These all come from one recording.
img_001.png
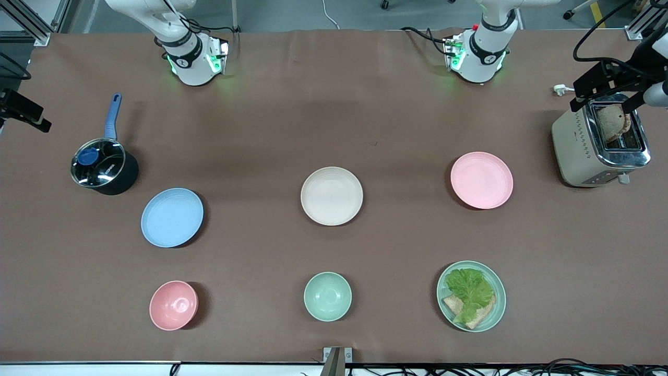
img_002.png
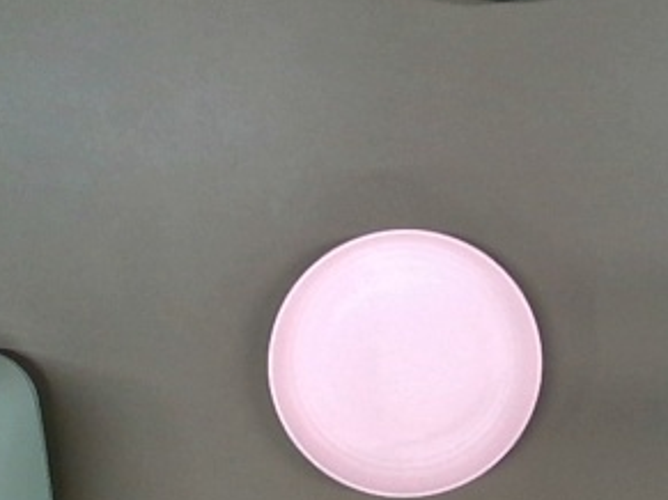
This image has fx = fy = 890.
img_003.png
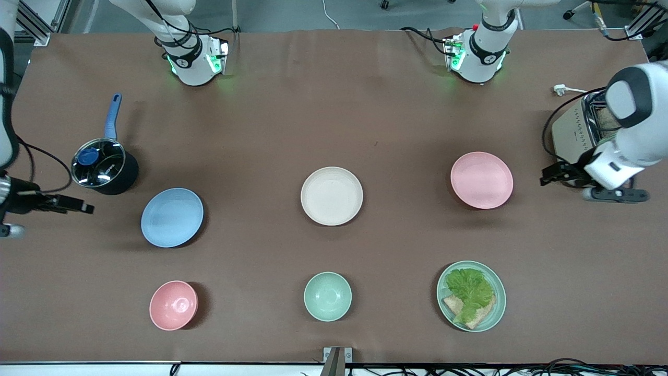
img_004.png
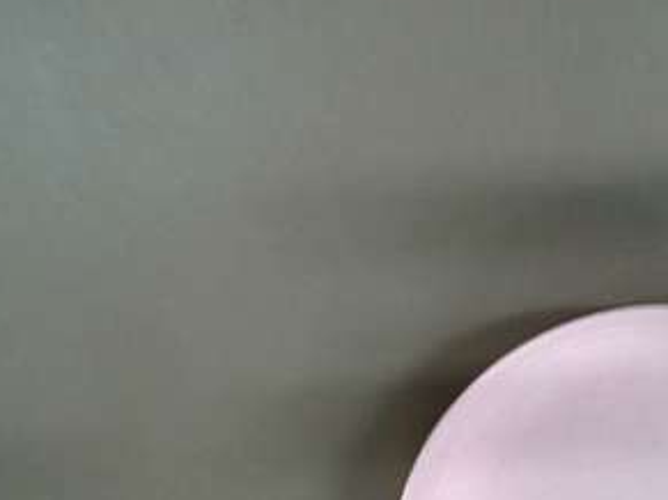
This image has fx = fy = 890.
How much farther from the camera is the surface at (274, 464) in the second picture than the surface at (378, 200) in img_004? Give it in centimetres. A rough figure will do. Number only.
34
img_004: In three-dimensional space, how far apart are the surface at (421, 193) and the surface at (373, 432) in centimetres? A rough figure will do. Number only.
10
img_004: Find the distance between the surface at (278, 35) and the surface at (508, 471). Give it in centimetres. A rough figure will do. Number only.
19
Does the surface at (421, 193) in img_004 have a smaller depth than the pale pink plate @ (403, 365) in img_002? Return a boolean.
True
